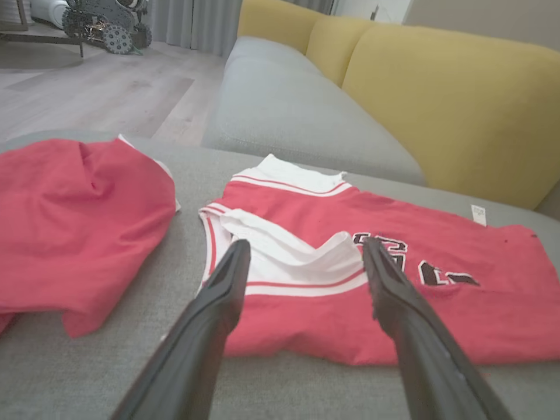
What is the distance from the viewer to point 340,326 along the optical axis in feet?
0.680

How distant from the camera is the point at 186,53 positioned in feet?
9.969

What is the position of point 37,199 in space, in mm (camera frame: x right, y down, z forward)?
(-178, -7, 219)

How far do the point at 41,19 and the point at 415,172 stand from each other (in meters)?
3.518

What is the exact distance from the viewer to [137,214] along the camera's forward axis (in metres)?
0.231

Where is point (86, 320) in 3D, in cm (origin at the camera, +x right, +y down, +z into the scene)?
(-11.6, 6.7, 17.5)

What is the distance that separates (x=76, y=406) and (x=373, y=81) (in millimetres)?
1332

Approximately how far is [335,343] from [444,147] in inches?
28.32

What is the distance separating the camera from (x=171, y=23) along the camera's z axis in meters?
3.162

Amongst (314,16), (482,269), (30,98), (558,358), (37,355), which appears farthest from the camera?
(314,16)

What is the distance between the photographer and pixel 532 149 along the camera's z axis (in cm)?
61.3

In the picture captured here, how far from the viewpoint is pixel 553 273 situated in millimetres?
323

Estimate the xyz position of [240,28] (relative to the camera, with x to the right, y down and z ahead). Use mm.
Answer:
(-338, -1584, 2557)

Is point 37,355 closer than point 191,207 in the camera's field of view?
Yes

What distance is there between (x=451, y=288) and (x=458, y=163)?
1.841 ft

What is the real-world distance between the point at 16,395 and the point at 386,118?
3.720ft

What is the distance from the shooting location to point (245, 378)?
181 mm

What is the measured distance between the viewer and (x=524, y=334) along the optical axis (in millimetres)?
223

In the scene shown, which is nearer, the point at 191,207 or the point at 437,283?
the point at 437,283

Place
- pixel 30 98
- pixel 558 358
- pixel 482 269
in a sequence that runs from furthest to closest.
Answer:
pixel 30 98 → pixel 482 269 → pixel 558 358

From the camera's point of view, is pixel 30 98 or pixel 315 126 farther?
pixel 30 98

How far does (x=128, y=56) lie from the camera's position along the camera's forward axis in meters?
2.378

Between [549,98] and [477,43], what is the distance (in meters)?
0.270
